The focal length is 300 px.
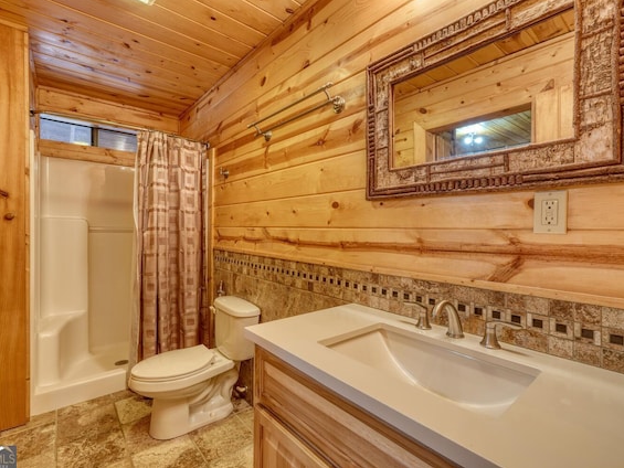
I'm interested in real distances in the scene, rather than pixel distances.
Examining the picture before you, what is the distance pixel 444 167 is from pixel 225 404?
1853mm

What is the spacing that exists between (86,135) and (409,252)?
2.91 m

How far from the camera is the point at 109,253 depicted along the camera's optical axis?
8.80 feet

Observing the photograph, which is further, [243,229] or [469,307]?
[243,229]

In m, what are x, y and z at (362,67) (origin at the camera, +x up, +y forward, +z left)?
(0.71, 1.32, -0.21)

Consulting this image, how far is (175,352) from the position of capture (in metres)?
1.84

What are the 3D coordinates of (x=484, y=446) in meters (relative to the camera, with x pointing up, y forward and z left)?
(-0.33, 0.48, -0.26)

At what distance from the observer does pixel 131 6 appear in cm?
159

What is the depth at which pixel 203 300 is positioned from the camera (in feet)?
7.68

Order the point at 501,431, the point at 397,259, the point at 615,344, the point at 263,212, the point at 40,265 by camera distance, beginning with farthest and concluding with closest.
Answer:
the point at 40,265, the point at 263,212, the point at 397,259, the point at 615,344, the point at 501,431

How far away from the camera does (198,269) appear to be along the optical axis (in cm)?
228

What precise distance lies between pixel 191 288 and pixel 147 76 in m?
1.66

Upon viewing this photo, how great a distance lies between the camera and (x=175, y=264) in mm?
2193

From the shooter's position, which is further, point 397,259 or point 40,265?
point 40,265

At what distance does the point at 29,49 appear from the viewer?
1.82 meters

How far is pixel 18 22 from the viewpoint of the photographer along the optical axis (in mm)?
1687

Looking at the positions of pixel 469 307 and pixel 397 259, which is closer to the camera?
pixel 469 307

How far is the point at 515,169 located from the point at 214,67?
6.94ft

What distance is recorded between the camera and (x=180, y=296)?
7.17 feet

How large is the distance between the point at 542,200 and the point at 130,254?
3.03 meters

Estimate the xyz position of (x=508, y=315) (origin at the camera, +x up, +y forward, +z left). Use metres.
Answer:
(-0.23, 0.90, -0.56)

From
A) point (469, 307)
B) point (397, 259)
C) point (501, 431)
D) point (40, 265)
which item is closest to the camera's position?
point (501, 431)

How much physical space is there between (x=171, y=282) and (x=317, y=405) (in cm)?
173
